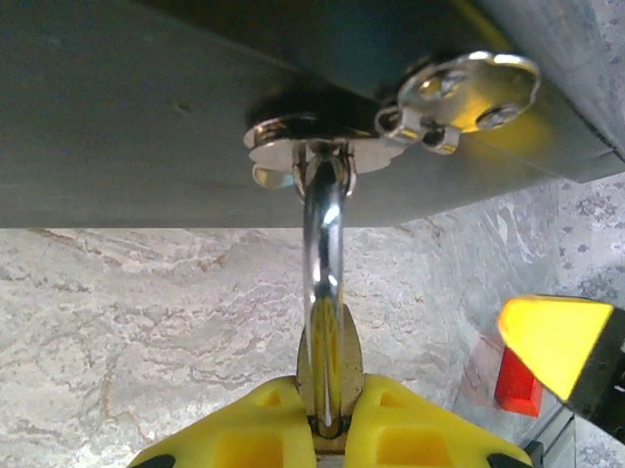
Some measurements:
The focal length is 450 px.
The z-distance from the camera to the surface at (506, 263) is 43 cm.
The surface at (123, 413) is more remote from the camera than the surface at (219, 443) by 6 cm.
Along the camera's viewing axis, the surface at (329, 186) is 7 cm out.
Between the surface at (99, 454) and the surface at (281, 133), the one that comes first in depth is the surface at (281, 133).
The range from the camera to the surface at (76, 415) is 12 cm.
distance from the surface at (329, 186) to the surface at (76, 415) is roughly 10 cm
